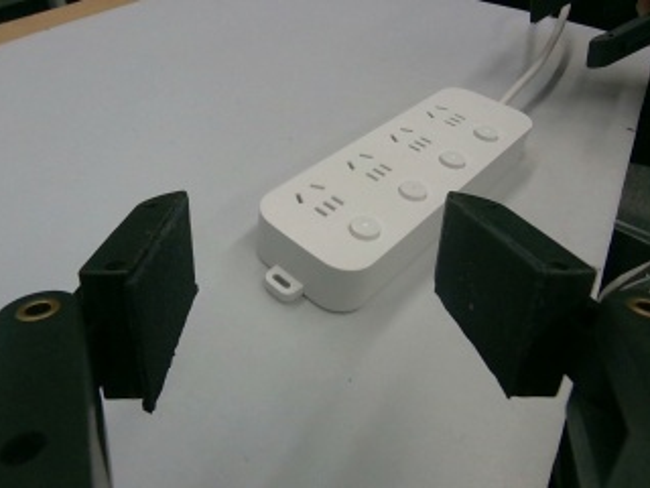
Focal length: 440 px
Which lies at a shorter distance from the camera: the surface at (250, 310) or the surface at (549, 377)?
surface at (549, 377)
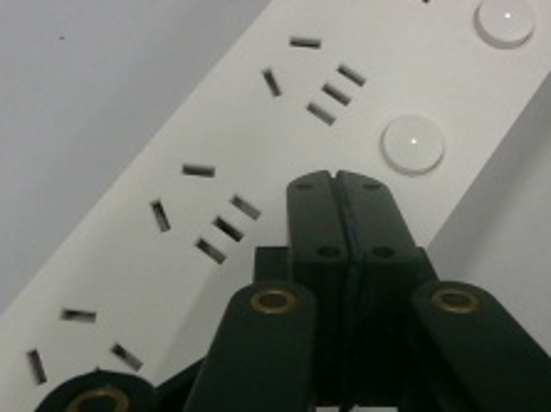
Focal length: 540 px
Which lies at a shorter distance from the camera: the surface at (386, 398) or the surface at (13, 97)?
surface at (386, 398)
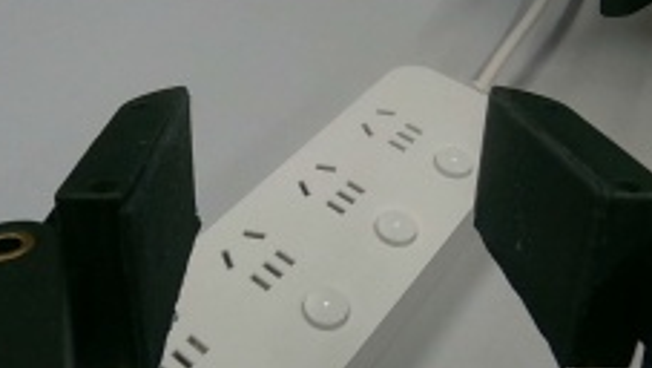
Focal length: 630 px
Which lies at a shorter distance from the camera: the surface at (268, 265) or the surface at (159, 58)?
surface at (268, 265)
